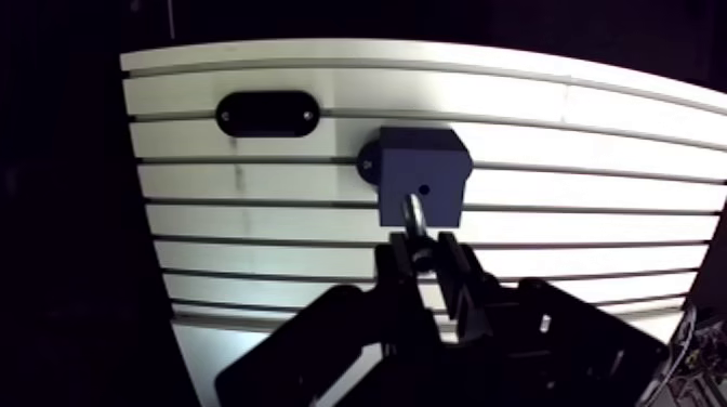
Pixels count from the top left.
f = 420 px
**The black oval holder at pixel (267, 113) is how far from the camera? Reply in plain English.**
In camera coordinates, the black oval holder at pixel (267, 113) has a depth of 15.4 in.

**closest to cam between the slotted table at pixel (249, 222) and the dark blue block at pixel (425, 173)? Reply in plain English.**
When the slotted table at pixel (249, 222) and the dark blue block at pixel (425, 173) are compared by distance to the camera, the closer is the dark blue block.

**Camera-to-shiny metal bolt at pixel (415, 213) range? Reply in plain English.**
The range from the camera to the shiny metal bolt at pixel (415, 213) is 7.7 in.

**Quick one: depth of the spot at (681, 212)? Reply in plain English.**
Seen from the camera, the spot at (681, 212) lies at a depth of 17.3 in.

**Which sits further from the lens, the spot at (468, 167) or the spot at (629, 291)? Reply in plain English.**
Seen from the camera, of the spot at (629, 291) and the spot at (468, 167) the further one is the spot at (629, 291).

